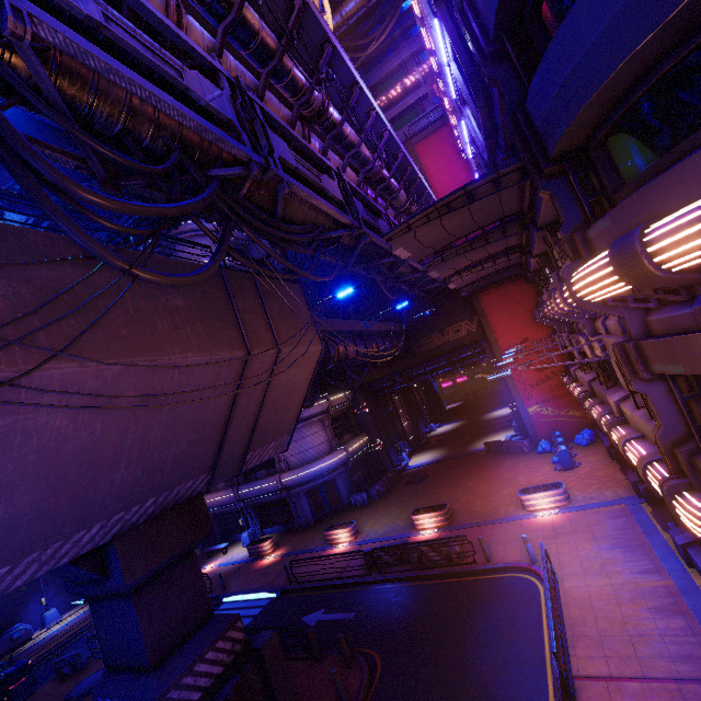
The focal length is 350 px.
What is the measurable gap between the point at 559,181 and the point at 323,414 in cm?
2481

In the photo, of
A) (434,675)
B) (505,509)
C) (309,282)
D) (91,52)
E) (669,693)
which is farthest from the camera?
(309,282)

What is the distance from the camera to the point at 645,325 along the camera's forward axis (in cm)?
684

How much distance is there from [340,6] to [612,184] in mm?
41131

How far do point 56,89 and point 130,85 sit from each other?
3.27ft

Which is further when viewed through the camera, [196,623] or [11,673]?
[11,673]

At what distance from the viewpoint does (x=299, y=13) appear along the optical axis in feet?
29.3

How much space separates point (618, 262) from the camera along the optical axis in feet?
17.6

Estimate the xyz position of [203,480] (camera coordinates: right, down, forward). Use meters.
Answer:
(-4.56, 4.02, 10.86)

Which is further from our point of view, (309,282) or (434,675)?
(309,282)

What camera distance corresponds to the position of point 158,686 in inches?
331

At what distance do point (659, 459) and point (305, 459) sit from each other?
23875mm

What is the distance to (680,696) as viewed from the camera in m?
7.69

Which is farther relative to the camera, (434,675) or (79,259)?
(434,675)

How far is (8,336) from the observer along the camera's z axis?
18.3ft

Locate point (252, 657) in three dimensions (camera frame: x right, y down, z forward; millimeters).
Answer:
(-2856, 8951, 10211)

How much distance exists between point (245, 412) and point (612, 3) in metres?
11.8

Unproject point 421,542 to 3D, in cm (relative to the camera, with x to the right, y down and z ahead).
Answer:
(324, 881, 1606)

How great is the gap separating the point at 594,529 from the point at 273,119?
741 inches

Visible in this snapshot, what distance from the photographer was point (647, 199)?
5352 millimetres

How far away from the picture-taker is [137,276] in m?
4.99

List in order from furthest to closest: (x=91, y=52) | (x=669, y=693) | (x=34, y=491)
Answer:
(x=669, y=693)
(x=34, y=491)
(x=91, y=52)

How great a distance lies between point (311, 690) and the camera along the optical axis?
1162 centimetres
